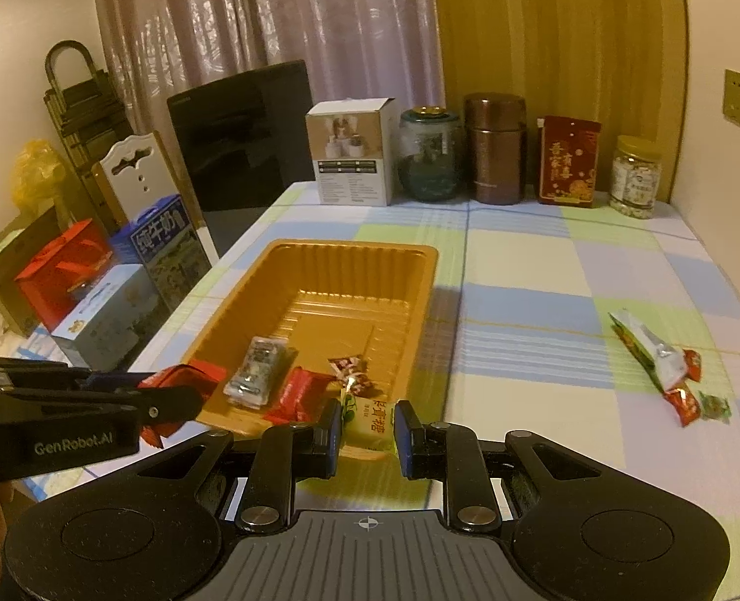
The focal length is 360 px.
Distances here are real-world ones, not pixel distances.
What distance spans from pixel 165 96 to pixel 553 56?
190.2 centimetres

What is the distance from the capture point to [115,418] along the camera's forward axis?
106mm

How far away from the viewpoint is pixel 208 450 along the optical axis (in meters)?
0.077

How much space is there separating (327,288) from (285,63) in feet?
2.408

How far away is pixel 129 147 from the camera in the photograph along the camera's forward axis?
45.21 inches

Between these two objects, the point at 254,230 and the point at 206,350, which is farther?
the point at 254,230

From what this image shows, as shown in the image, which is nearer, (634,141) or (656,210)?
(634,141)

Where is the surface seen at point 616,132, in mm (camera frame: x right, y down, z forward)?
(484, -339, 555)

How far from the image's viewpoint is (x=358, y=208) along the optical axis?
66.6cm

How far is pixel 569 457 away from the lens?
7.2 centimetres

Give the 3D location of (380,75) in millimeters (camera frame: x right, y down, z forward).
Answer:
(44, -947, 1345)

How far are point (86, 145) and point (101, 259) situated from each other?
117.0 cm

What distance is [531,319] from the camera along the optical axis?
39.7cm

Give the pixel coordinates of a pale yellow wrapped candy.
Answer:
(369, 423)

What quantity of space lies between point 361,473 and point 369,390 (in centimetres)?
8.8

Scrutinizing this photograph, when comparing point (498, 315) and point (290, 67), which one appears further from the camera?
point (290, 67)

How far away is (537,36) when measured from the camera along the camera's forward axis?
49.0 cm

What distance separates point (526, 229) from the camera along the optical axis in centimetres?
55.2
